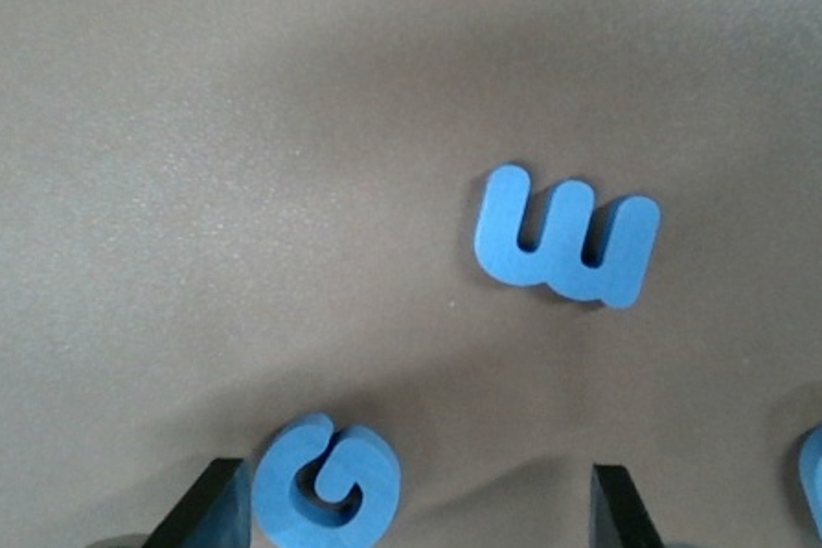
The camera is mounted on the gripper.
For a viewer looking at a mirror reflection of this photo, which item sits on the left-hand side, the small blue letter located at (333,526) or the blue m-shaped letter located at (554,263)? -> the blue m-shaped letter
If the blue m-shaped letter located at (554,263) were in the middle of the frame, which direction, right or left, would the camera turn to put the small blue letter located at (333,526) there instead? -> left
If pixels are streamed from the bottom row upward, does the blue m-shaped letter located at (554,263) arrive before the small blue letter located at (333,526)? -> no
